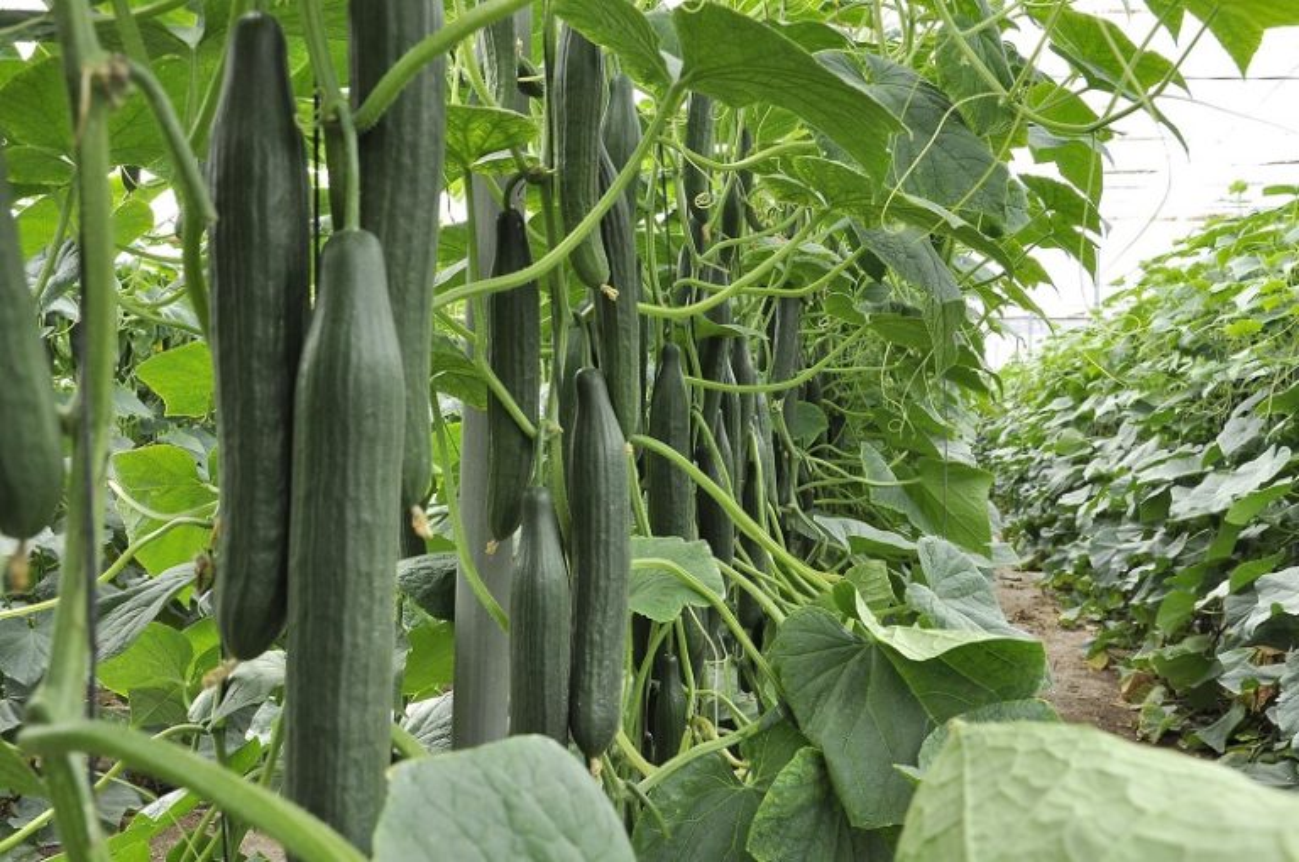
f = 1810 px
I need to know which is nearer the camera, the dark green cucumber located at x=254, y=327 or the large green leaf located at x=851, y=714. The dark green cucumber
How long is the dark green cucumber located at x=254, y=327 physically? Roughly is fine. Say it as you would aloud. Two hundred ninety-nine millimetres
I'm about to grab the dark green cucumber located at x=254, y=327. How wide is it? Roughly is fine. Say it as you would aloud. Forty-two millimetres
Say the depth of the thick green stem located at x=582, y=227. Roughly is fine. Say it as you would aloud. One thousand forty-four millimetres
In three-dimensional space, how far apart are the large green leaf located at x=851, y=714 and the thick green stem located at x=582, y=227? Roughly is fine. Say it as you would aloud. Five hundred six millimetres
